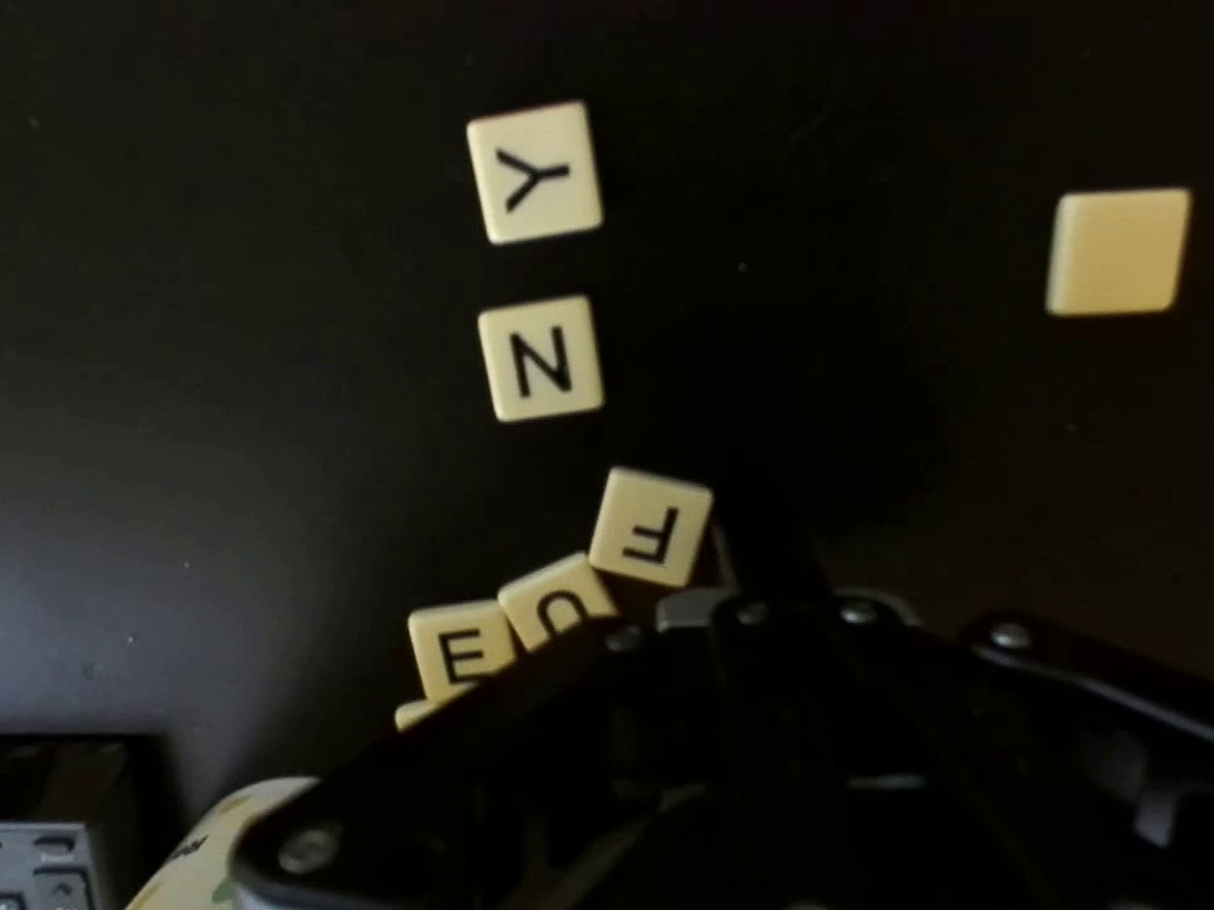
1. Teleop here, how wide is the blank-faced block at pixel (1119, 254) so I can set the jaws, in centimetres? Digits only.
2.1
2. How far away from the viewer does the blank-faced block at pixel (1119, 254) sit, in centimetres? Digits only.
15.0
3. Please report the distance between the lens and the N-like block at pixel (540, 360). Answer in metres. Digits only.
0.160
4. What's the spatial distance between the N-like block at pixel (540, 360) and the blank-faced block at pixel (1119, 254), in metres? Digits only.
0.096
